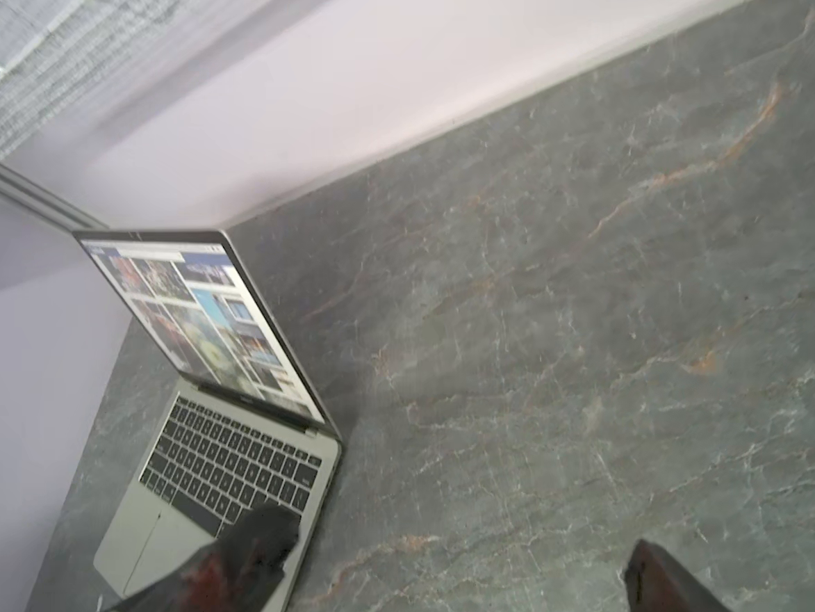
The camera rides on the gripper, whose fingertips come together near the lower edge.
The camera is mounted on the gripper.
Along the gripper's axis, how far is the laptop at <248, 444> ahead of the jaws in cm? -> 31.6 cm
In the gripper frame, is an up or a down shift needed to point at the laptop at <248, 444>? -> down
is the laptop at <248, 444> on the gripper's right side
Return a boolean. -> false
